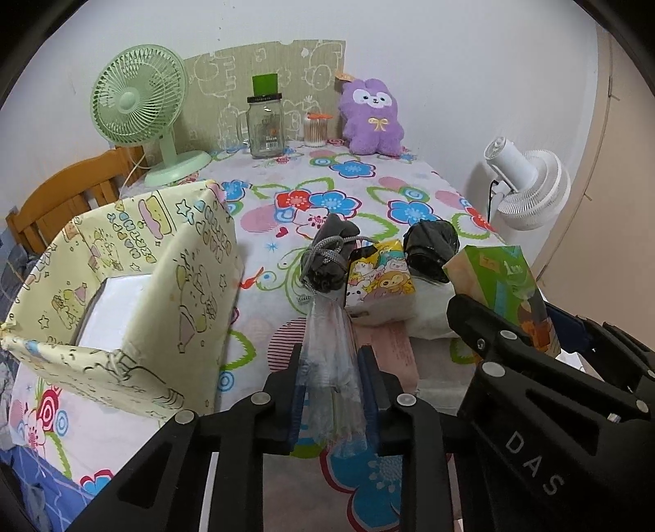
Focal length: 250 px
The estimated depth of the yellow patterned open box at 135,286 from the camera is two hundred eight millimetres.
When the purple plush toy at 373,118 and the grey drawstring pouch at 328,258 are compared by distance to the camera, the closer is the grey drawstring pouch.
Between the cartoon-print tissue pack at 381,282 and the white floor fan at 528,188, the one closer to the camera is the cartoon-print tissue pack.
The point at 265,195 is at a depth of three hundred forty-six millimetres.
